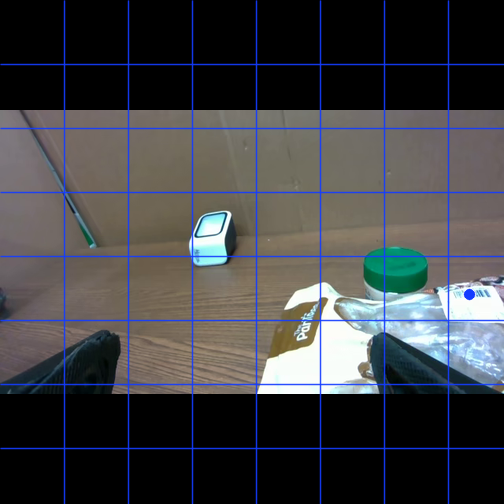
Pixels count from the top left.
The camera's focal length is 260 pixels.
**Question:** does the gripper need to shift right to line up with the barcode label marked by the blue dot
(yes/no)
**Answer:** Yes.

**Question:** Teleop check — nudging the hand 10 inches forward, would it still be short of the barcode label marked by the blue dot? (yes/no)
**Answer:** No.

